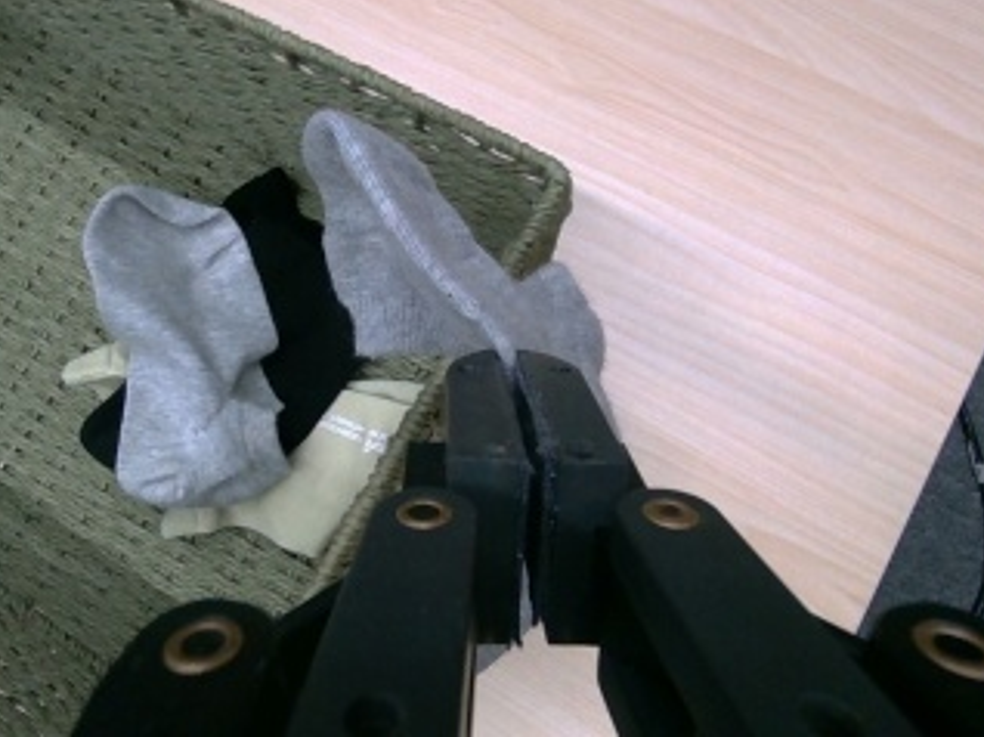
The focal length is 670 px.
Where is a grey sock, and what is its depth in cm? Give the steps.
Location: (177, 286)
Edges: (164, 193), (211, 502)
Apparent size = √((211 − 164)² + (502 − 193)²) = 313 px
Real size ≈ 13.0 cm
Distance from the camera = focal length × real size / apparent size = 670 × 13.0 / 313 = 27.8 cm
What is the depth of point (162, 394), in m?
0.27
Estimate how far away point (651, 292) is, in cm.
32.3
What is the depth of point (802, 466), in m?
0.30
